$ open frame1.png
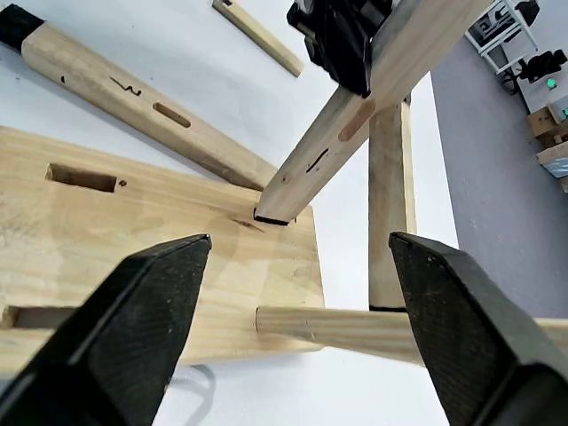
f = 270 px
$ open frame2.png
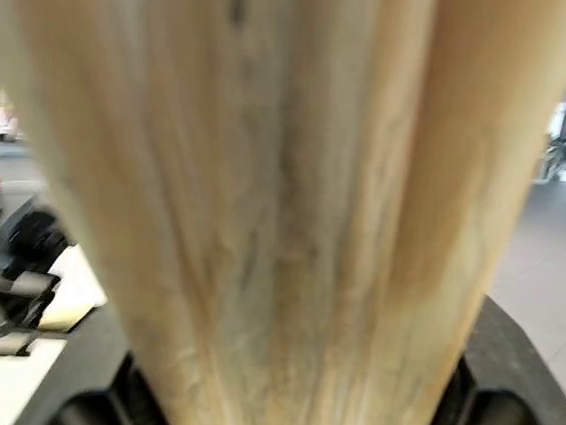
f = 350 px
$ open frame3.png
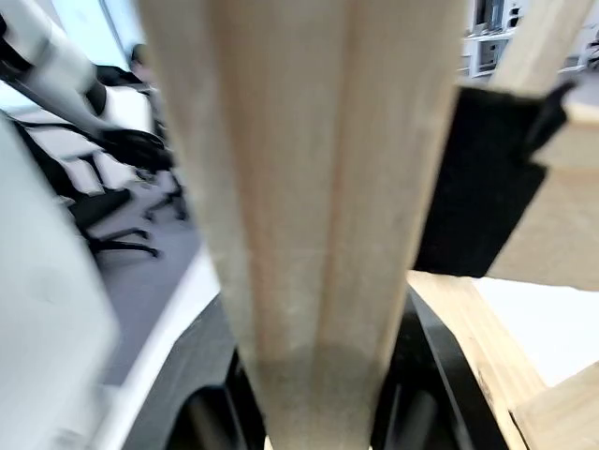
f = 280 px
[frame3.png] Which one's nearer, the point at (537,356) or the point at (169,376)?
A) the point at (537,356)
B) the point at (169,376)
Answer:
B
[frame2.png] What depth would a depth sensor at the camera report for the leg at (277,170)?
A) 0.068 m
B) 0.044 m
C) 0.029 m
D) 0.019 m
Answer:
B
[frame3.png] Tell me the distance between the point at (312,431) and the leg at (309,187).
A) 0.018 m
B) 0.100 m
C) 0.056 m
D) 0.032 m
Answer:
C
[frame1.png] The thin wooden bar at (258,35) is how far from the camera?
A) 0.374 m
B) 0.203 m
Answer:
A
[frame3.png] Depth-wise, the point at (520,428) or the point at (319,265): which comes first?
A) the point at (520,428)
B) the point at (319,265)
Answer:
B
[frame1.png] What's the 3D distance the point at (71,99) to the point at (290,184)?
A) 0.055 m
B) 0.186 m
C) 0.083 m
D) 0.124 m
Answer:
B
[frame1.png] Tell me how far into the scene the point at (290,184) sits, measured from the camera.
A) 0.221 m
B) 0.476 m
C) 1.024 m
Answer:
A
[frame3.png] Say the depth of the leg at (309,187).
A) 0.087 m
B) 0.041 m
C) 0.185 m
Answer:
B
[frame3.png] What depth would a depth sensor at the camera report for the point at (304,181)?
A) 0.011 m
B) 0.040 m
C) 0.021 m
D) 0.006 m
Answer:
B
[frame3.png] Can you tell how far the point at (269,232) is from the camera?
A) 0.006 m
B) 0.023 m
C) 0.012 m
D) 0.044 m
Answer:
D
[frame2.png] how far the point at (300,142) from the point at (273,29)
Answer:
0.013 m
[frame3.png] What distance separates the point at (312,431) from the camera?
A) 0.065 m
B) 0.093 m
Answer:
A
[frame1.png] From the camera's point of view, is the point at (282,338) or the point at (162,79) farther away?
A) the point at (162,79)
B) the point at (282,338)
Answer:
A
